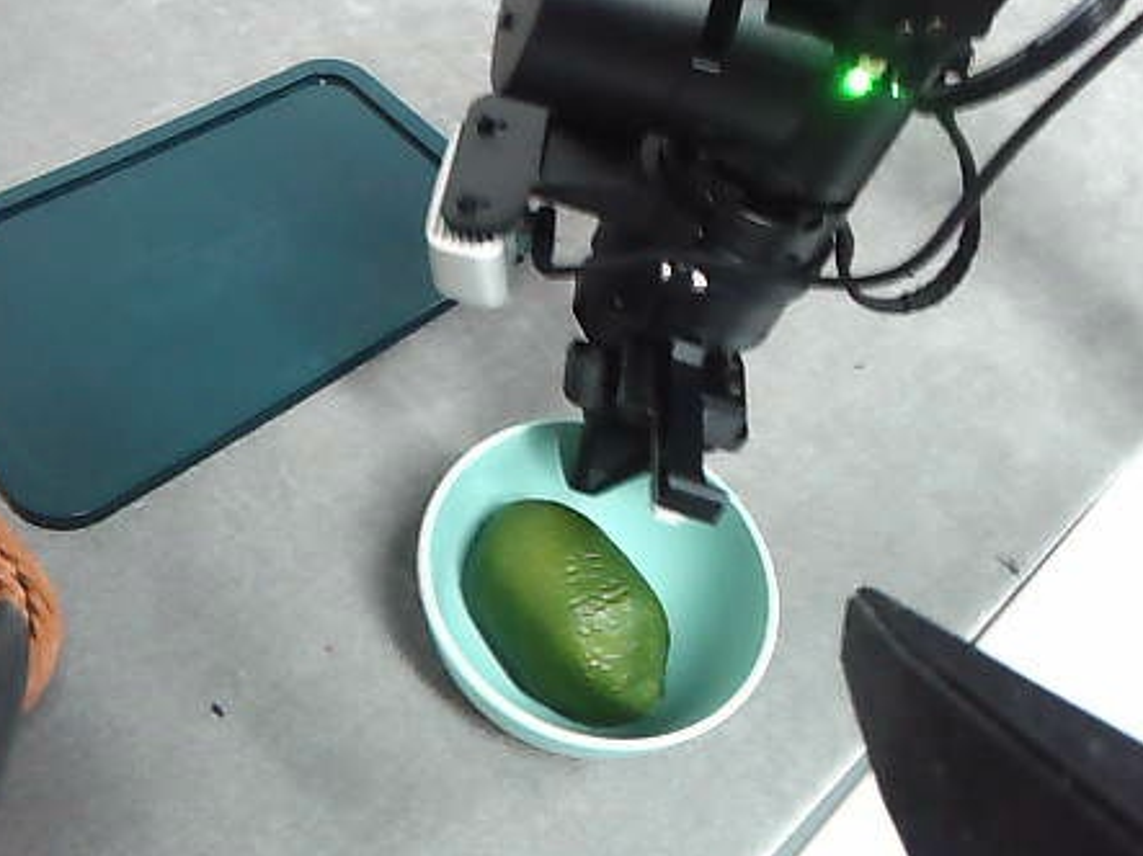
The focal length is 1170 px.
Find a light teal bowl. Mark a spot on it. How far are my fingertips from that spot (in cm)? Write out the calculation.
Where the fingertips would meet: at (449, 628), depth ~ 12.3 cm
Light teal bowl: at (710, 576), depth ~ 41.8 cm
Ahead = object depth - fingertip depth = 41.8 - 12.3 = 29.5 cm
Right of the fingertips ~ 9.6 cm
Down from the fingertips ~ 5.2 cm
Straight-line distance = sqrt(ahead**2 + right**2 + down**2) = sqrt(29.5**2 + 9.6**2 + 5.2**2) = 31.5 cm
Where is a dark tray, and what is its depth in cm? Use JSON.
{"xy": [114, 318], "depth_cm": 49.1}
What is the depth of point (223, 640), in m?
0.41
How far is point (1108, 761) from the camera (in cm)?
8.6
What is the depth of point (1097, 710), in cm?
44.2
